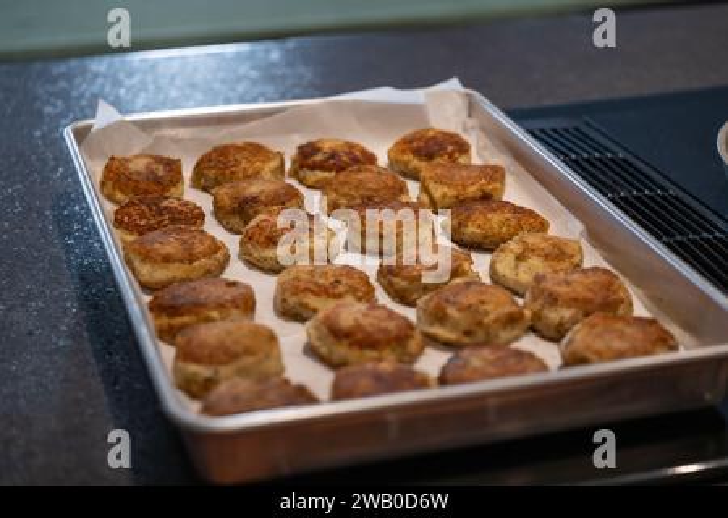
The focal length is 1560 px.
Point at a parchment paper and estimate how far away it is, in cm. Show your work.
Pixel: (338, 123)
Edges: (81, 148), (644, 308)
Apparent span = √((644 − 81)² + (308 − 148)²) = 585 px
Physical span ≈ 44.1 cm
Distance from the camera = focal length × physical span ÷ apparent span = 1560 × 44.1 ÷ 585 = 117.6 cm
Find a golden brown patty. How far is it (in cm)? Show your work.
Pixel: (363, 335)
Edges: (306, 331), (421, 340)
Apparent span = √((421 − 306)² + (340 − 331)²) = 115 px
Physical span ≈ 6.6 cm
Distance from the camera = focal length × physical span ÷ apparent span = 1560 × 6.6 ÷ 115 = 89.5 cm
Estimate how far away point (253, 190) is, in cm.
107.1
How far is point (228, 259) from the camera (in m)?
1.02
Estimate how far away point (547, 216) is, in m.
1.07
